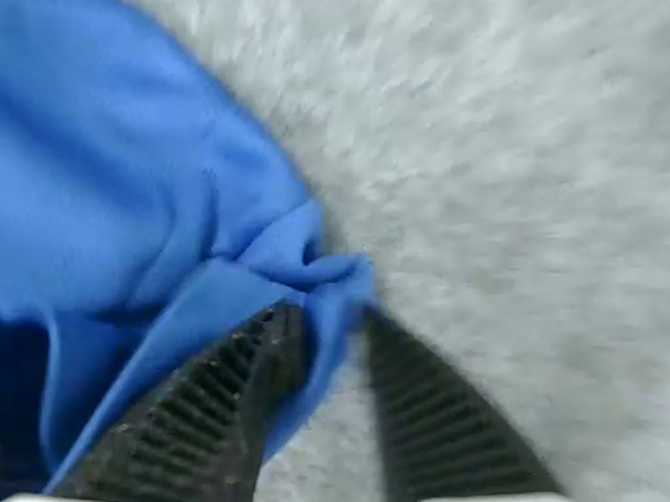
The surface at (323, 413) is at a depth of 15.5 centimeters.
The surface at (399, 382) appears at a camera distance of 10.6 centimeters.
Looking at the surface at (631, 433) and the surface at (237, 347), what sits nearer the lens is the surface at (237, 347).
Checking the surface at (263, 217) against the surface at (558, 460), the farther from the camera turns out to be the surface at (558, 460).
The surface at (386, 13) sits 13.0 centimeters from the camera.
Going straight from the surface at (263, 217) to the surface at (386, 13) covers 5.2 centimeters.
The straight-line distance between the surface at (399, 382) and the surface at (631, 433) is 9.6 centimeters.
